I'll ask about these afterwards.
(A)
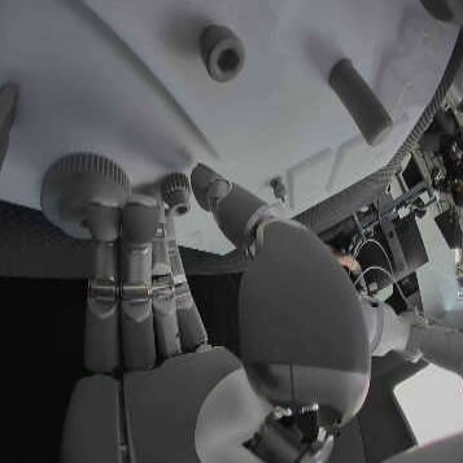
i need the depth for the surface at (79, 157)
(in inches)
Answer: 2.7 inches.
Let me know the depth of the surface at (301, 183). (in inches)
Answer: 7.8 inches.
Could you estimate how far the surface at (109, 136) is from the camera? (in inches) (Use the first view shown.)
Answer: 2.9 inches.
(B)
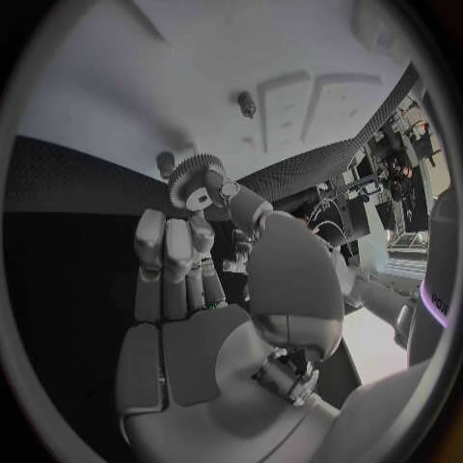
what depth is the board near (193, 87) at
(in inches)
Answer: 3.0 inches.
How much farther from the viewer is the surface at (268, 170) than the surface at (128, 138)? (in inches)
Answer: 7.3 inches.
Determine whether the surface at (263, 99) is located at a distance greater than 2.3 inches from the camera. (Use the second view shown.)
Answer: Yes.
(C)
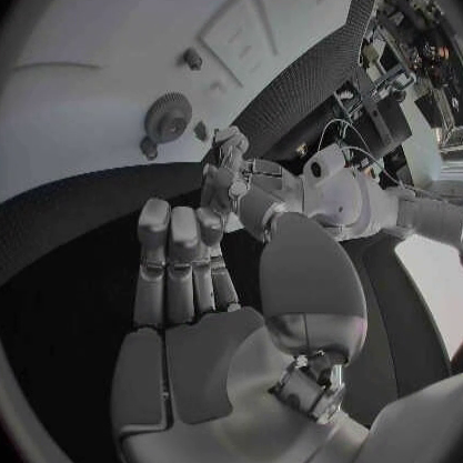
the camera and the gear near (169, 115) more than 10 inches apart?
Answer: No.
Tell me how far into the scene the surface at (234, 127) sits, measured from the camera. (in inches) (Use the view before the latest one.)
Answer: 5.2 inches.
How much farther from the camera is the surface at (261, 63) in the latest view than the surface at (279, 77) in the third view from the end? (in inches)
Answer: 3.1 inches.
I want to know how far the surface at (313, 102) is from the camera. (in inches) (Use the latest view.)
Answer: 16.0 inches.
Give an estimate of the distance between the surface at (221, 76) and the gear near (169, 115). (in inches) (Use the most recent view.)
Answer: 3.1 inches.
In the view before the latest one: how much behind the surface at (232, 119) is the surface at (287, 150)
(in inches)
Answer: 3.3 inches.
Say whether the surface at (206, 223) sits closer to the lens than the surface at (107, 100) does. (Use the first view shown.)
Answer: No.
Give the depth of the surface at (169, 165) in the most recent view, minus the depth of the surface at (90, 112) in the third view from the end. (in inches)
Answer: 8.0 inches.
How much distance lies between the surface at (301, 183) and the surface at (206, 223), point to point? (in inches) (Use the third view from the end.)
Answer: 4.7 inches.
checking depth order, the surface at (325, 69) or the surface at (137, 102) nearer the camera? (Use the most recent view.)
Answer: The surface at (137, 102).
